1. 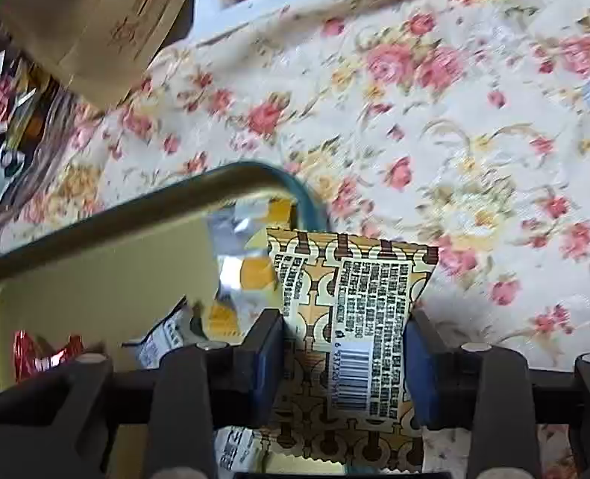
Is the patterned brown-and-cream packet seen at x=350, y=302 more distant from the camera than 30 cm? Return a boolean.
False
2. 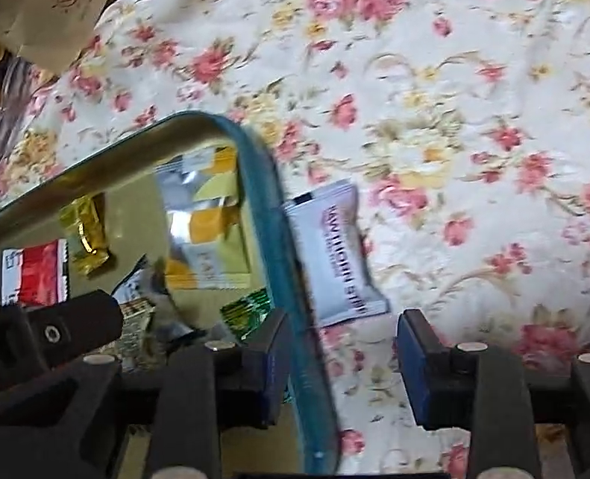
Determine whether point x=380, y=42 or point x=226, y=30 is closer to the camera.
Point x=380, y=42.
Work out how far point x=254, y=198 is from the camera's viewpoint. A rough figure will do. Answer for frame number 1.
31 cm.
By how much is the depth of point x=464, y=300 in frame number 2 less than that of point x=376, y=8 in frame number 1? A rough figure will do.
7 cm.
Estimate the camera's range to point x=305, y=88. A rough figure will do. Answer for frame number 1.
32 cm.
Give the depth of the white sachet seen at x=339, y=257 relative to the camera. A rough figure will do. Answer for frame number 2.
25 cm.
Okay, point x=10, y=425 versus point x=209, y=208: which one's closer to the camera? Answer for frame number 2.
Point x=10, y=425.
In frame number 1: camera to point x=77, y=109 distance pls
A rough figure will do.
39 cm.
